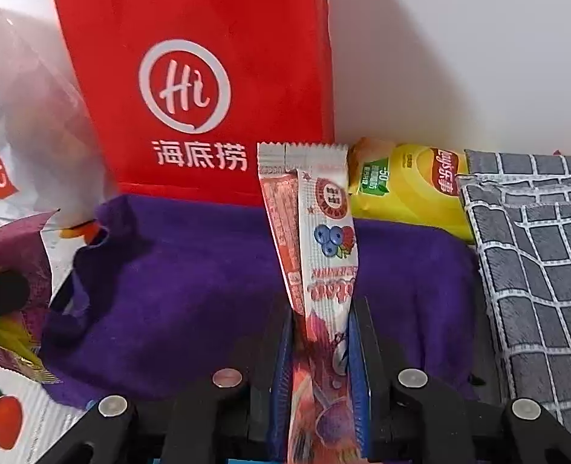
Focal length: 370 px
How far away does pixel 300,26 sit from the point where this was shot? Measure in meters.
0.22

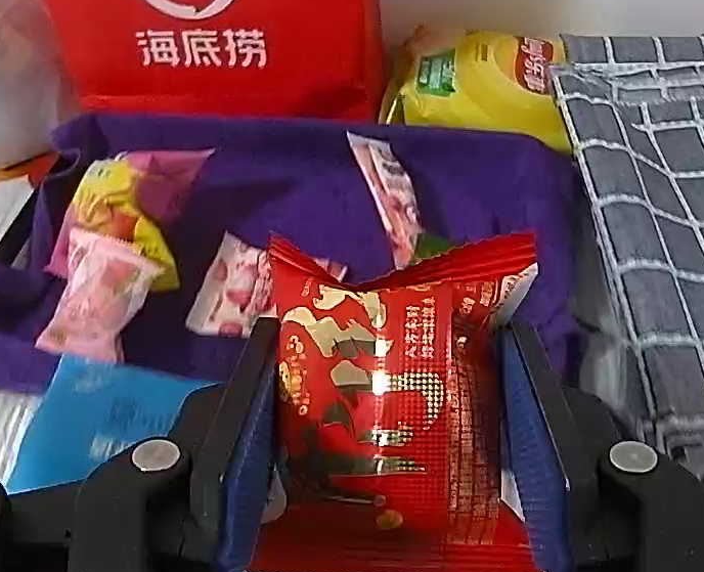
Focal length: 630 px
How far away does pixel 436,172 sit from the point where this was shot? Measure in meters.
0.40

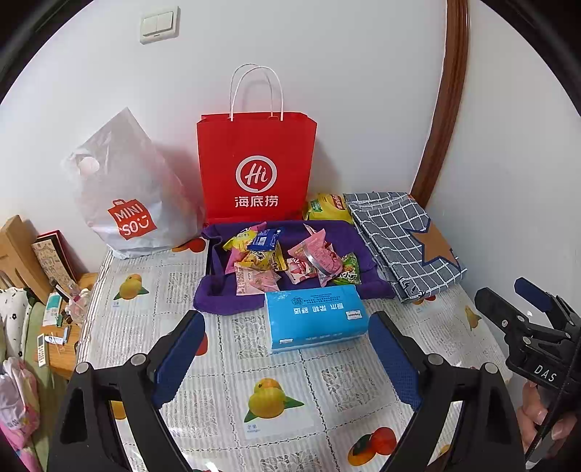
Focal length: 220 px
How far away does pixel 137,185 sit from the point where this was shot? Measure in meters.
0.32

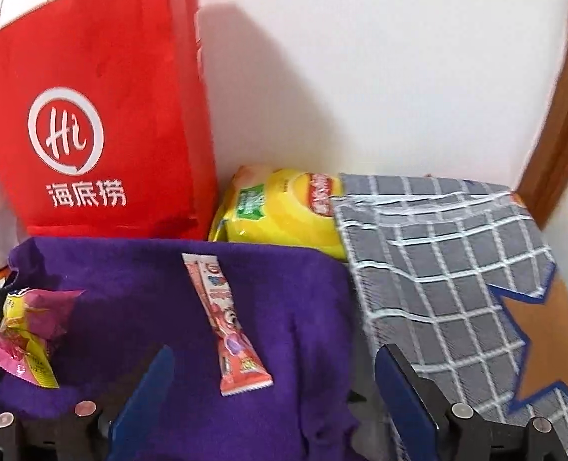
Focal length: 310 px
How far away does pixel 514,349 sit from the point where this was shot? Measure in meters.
0.21

